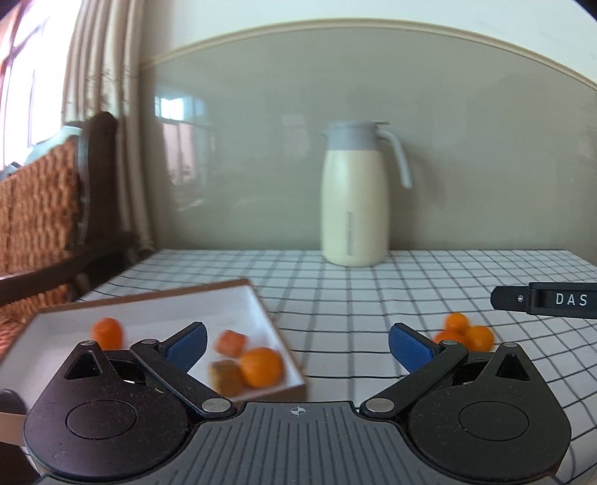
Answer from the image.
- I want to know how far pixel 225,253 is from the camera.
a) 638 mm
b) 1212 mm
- a
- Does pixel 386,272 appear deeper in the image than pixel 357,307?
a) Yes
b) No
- a
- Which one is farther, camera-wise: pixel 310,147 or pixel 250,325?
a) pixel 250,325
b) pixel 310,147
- b
